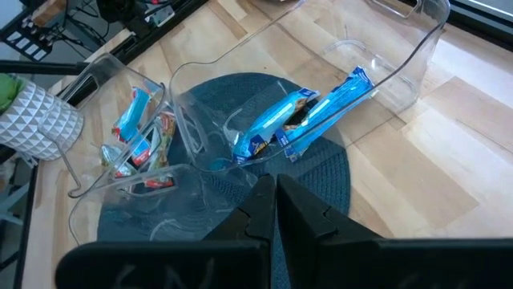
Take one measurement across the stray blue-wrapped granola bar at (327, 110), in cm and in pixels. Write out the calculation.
Actual size ≈ 12.8 cm
Edges: (284, 146), (367, 77)
Size in the image = sqrt((367 - 284)^2 + (146 - 77)^2) = 108 px
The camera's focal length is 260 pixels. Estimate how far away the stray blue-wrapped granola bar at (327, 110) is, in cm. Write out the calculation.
Distance = focal length * actual size / size in the image = 260 * 12.8 / 108 = 30.8 cm
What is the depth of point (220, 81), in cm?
44.3
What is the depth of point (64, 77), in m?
0.745
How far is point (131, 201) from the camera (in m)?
0.333
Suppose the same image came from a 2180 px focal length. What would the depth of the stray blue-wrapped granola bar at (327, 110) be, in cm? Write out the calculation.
Distance = focal length * actual size / size in the image = 2180 * 12.8 / 108 = 258.4 cm
